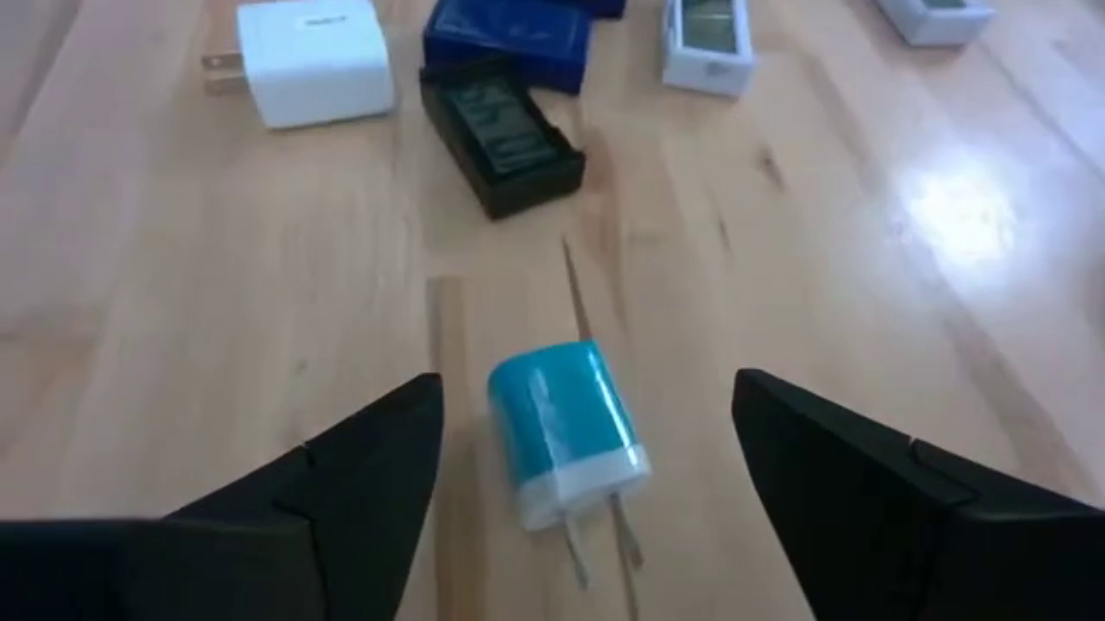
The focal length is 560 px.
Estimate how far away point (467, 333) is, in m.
0.165
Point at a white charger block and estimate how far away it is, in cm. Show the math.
Pixel: (320, 80)
Edges: (243, 69), (385, 49)
Span in the image = sqrt((385 - 243)^2 + (69 - 49)^2) = 143 px
Physical span ≈ 4.5 cm
Depth = focal length * physical span / span in the image = 560 * 4.5 / 143 = 17.6 cm
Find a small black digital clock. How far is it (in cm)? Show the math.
Pixel: (520, 163)
Edges: (455, 156), (536, 107)
Span in the image = sqrt((536 - 455)^2 + (156 - 107)^2) = 95 px
Physical span ≈ 3.4 cm
Depth = focal length * physical span / span in the image = 560 * 3.4 / 95 = 20.0 cm
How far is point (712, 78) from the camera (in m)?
0.224
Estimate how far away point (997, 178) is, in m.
0.222
